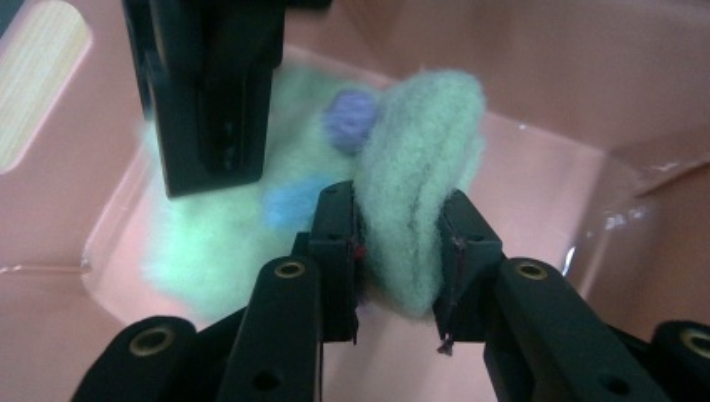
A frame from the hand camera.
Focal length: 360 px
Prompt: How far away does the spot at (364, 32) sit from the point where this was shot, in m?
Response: 0.158

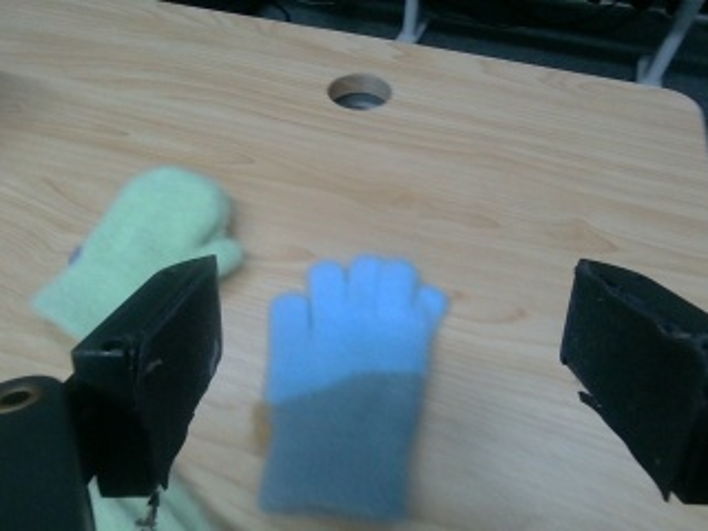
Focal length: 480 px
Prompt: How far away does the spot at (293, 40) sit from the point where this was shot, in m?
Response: 0.416

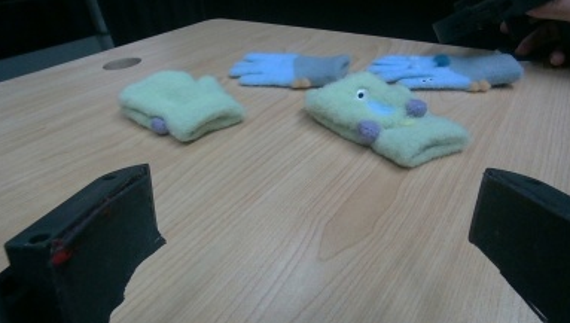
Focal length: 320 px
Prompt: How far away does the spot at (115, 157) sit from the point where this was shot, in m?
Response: 0.240

